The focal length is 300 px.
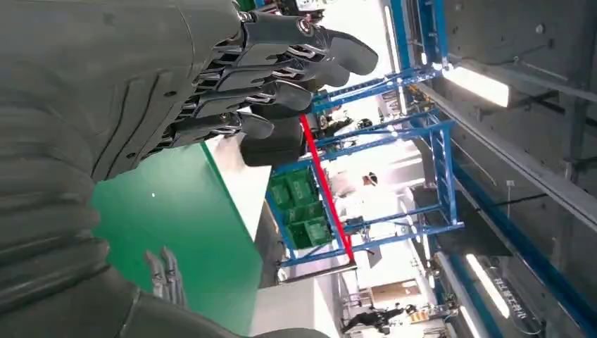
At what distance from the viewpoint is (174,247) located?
0.588 metres

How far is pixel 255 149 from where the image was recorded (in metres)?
1.077

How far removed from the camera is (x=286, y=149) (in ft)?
3.481
